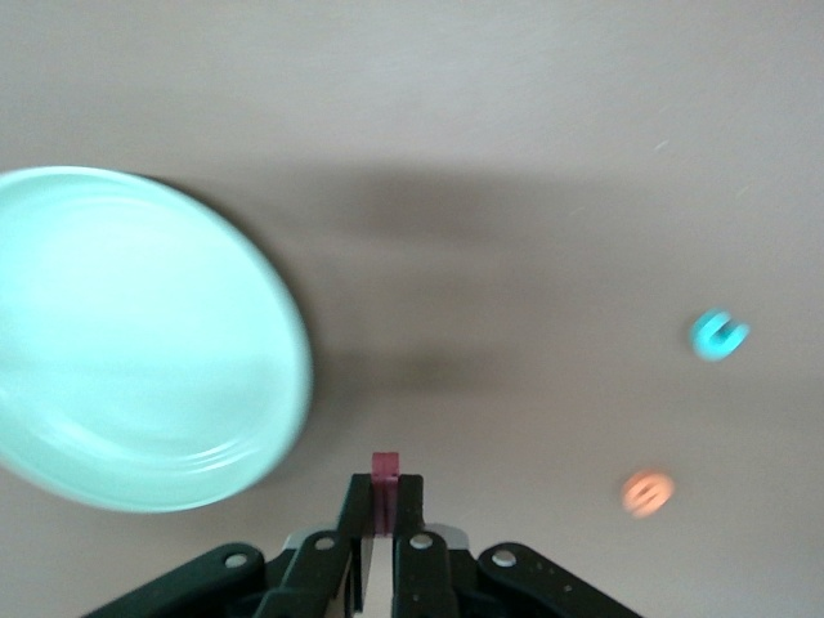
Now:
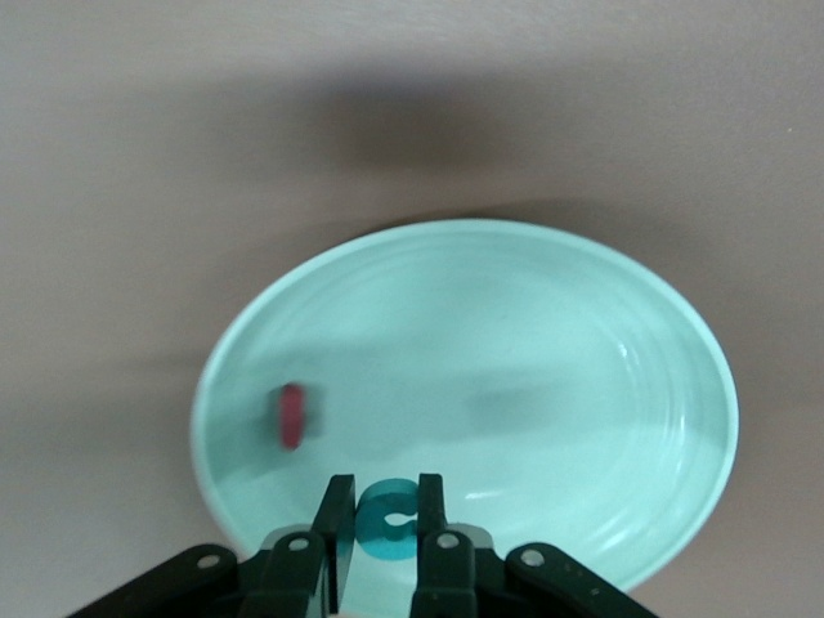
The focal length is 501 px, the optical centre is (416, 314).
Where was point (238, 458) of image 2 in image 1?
out of view
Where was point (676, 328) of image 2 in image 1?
[264, 282]
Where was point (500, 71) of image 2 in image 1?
[159, 93]
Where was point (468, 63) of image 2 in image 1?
[138, 84]
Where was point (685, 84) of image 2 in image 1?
[275, 124]
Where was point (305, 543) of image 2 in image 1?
on the gripper
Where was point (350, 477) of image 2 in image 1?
on the gripper
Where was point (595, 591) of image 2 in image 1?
on the gripper
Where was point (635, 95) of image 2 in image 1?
[244, 125]
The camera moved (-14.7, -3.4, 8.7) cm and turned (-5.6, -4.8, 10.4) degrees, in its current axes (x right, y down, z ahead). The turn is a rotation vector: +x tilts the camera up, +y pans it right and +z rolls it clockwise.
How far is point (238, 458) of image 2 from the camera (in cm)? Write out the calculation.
Match in image 1: out of view, so can't triangulate
Depth ≈ 19.4 cm
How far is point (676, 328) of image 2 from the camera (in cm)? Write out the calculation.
Match in image 1: (264, 282)
Lens distortion: small
With the camera's turn undone = (264, 282) rotated by (5.6, 4.8, -10.4) degrees = (300, 258)
Parallax in x = 300 - 676 = -376 px
Pixels from centre = 300 - 416 = -116 px
Depth = (focal length × move right - pixels from centre × move ahead) / parallax = (501 × (-14.7) - (-116) × 8.7) / (-376) = (-7364.7 - (-1009.2)) / (-376) = -6355.5 / (-376) = 16.9 cm
